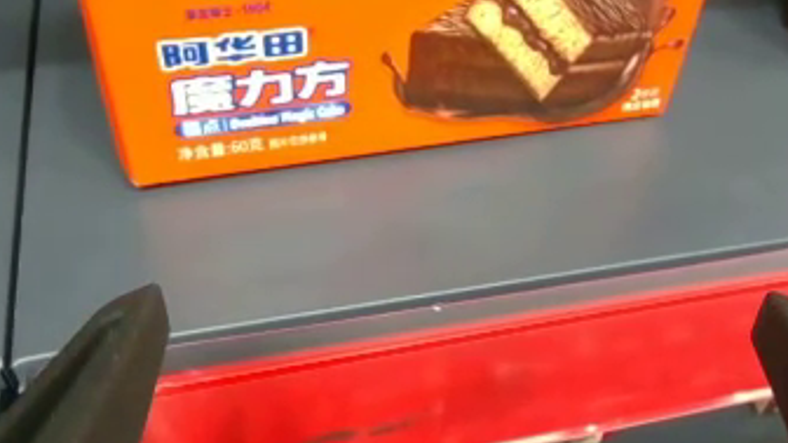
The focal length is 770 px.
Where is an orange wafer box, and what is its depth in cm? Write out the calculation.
Position in the image: (395, 33)
Edges: (92, 51), (685, 51)
Size in the image = 685 - 92 = 593 px
Physical size ≈ 17.7 cm
Depth = focal length · physical size / size in the image = 770 · 17.7 / 593 = 23.0 cm
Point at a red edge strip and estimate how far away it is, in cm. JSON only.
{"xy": [439, 394], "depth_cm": 21.2}
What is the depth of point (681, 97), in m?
0.275
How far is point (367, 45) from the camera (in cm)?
21.6
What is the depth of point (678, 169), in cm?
24.9
